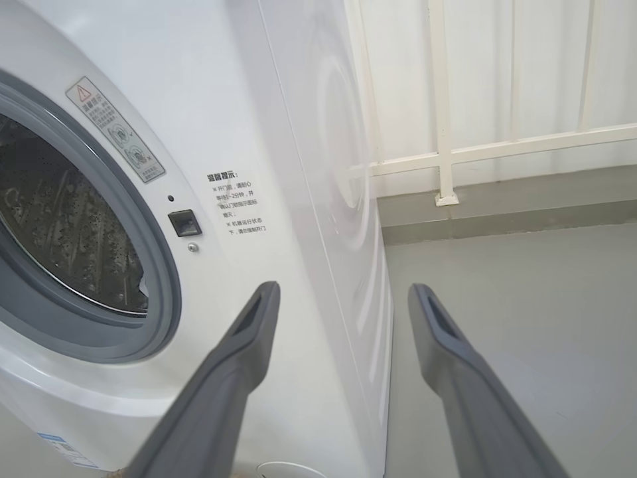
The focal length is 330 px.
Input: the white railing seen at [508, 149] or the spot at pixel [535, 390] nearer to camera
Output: the spot at pixel [535, 390]
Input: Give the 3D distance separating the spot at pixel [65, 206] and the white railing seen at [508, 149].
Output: 1045 millimeters
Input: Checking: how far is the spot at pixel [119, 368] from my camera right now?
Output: 411 millimeters
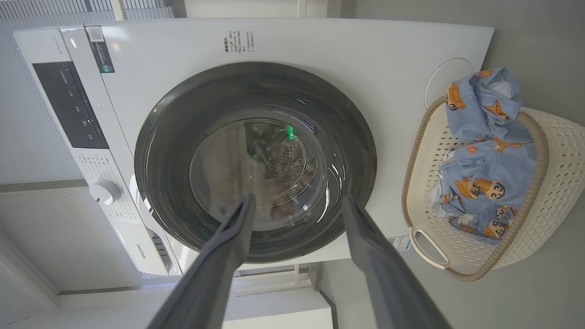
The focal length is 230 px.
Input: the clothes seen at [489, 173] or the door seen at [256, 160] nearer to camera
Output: the clothes
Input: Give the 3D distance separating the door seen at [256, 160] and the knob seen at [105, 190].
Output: 298 millimeters
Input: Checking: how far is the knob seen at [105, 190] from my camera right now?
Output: 429 millimeters
